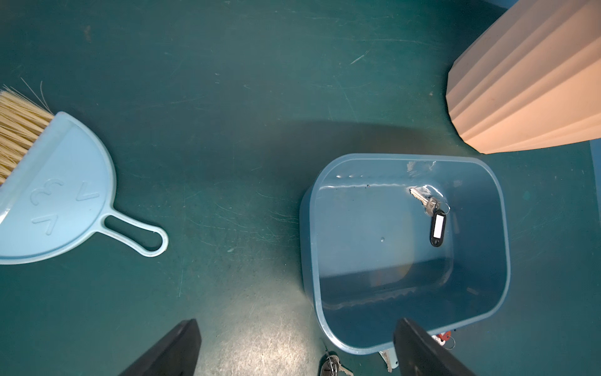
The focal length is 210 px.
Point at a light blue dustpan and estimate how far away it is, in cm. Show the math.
Location: (55, 195)
Edge pixels: (77, 120), (83, 241)
Apparent size = √((83 - 77)² + (241 - 120)²) = 121 px
Real size ≈ 9.5 cm
Depth = focal length · real size / apparent size = 210 · 9.5 / 121 = 16.5 cm
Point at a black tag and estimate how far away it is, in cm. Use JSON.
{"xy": [438, 228], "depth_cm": 28.6}
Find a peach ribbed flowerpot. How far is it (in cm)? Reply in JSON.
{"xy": [526, 81], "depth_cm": 22.0}
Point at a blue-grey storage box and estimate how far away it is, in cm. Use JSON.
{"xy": [310, 248], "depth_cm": 16.9}
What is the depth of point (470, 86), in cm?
27.1
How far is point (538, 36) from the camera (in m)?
0.21
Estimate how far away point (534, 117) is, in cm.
23.2
